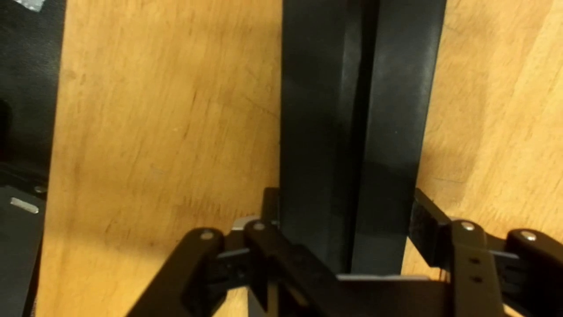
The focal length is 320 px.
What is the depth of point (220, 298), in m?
0.115
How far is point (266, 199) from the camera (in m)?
0.147
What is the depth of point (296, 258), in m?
0.095
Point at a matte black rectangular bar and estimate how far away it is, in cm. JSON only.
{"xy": [411, 18], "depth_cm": 12.4}
